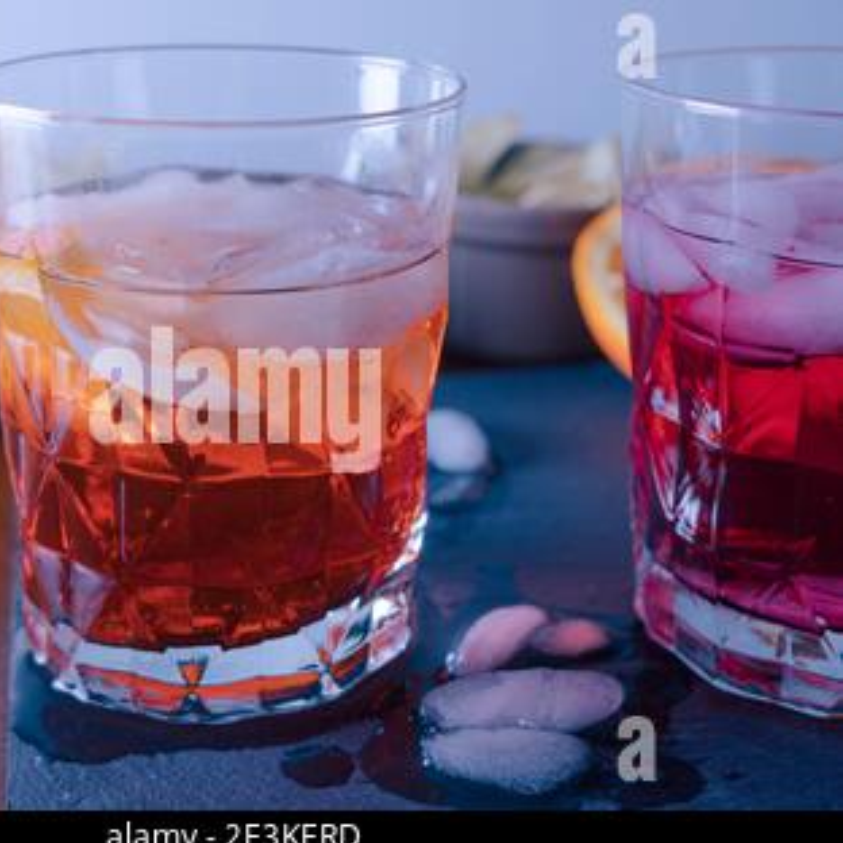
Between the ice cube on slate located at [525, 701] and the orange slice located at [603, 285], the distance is 158 mm.
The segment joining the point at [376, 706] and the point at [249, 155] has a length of 104 mm.
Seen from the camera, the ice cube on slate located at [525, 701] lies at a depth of 439 mm.
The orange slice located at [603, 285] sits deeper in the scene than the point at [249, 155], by 154 mm.
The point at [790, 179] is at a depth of 436 mm.
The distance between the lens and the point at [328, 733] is 434 mm.
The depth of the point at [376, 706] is 443 mm.
